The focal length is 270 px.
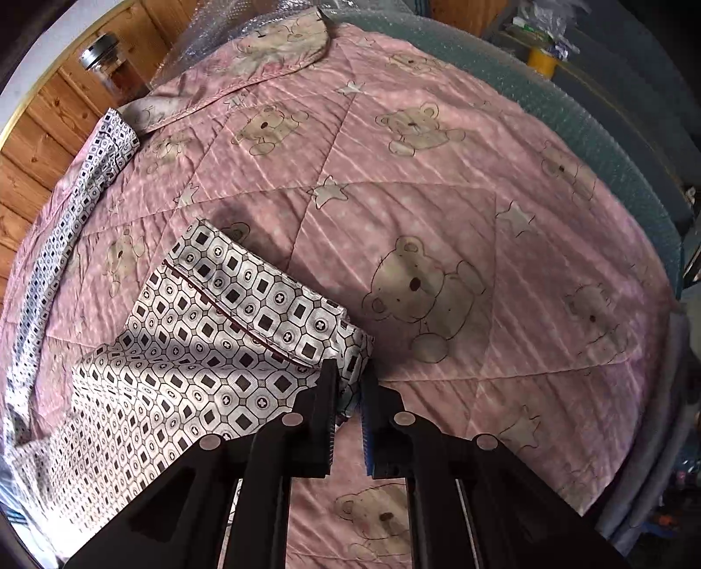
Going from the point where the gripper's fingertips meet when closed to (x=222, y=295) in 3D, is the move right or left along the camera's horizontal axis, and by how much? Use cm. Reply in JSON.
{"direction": "left", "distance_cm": 6.9}

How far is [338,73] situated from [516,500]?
322mm

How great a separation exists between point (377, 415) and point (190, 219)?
0.611 feet

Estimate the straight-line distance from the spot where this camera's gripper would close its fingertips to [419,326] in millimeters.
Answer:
42

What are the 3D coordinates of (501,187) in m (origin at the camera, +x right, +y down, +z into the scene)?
(0.102, -0.073, 0.146)

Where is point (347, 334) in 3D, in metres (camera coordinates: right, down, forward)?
(0.000, 0.016, 0.119)

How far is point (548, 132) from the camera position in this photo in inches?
6.01

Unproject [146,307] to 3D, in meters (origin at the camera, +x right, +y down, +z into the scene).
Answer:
(-0.133, 0.007, 0.143)

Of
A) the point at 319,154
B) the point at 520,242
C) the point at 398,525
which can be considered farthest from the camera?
the point at 319,154

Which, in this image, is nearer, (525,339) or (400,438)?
(400,438)

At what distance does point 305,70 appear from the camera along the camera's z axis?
0.690 ft

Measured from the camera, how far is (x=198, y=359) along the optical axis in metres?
0.130

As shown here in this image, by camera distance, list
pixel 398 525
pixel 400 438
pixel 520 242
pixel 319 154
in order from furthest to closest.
pixel 319 154 > pixel 520 242 > pixel 398 525 > pixel 400 438

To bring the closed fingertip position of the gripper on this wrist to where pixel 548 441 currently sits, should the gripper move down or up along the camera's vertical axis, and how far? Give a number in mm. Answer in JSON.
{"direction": "down", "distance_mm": 47}

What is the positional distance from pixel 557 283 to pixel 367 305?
0.386 ft

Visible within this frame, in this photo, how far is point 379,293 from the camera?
14.0cm

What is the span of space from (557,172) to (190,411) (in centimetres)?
29.6

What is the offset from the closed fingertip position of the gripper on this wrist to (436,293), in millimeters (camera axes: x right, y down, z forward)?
(45, -39, 6)

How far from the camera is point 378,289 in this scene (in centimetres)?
14.0

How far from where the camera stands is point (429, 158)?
0.158 metres

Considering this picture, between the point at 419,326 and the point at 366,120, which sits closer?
the point at 419,326

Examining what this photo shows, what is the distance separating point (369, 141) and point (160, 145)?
9.37 inches

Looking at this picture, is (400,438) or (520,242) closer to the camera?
(400,438)

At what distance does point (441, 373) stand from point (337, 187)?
124 mm

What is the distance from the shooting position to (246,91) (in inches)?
8.37

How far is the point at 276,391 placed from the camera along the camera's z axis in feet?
0.392

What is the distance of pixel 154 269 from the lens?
0.555 ft
